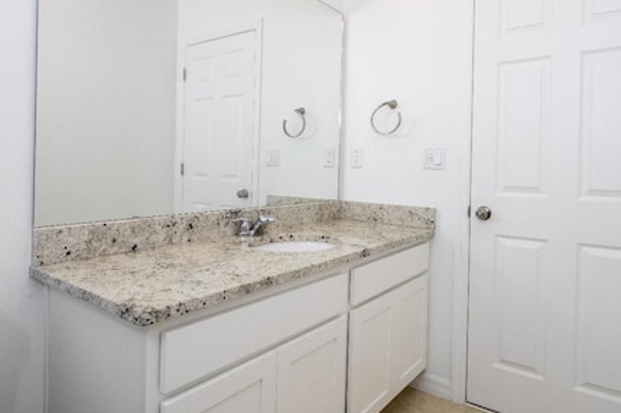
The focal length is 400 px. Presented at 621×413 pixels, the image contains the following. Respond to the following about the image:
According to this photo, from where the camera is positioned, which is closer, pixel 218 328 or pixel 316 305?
pixel 218 328

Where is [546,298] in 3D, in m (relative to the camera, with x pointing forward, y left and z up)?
(1.72, -0.99, -0.38)

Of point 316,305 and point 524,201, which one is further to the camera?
point 524,201

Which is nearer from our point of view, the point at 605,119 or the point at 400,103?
the point at 605,119

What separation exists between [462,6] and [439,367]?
1.72 meters

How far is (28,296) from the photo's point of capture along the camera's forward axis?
1134mm

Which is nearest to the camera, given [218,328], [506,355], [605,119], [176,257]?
[218,328]

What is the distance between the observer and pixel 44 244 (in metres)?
1.14

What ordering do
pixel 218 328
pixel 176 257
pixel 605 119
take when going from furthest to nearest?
pixel 605 119 → pixel 176 257 → pixel 218 328

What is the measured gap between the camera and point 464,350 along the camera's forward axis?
6.39 feet

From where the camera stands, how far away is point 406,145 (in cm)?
202

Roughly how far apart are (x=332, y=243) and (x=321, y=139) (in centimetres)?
72

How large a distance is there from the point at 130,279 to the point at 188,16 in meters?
1.02

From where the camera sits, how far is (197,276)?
107 centimetres

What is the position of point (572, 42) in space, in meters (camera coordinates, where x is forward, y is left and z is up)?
(1.56, -1.06, 0.66)

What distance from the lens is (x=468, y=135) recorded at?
1834 mm

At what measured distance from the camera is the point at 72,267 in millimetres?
1130

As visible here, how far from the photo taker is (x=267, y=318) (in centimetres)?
112

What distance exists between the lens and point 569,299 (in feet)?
5.50

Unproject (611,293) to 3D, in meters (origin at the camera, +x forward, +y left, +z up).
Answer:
(1.59, -1.17, -0.33)

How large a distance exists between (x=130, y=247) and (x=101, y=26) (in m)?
0.71

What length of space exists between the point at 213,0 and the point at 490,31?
48.0 inches

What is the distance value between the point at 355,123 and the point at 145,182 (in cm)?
120
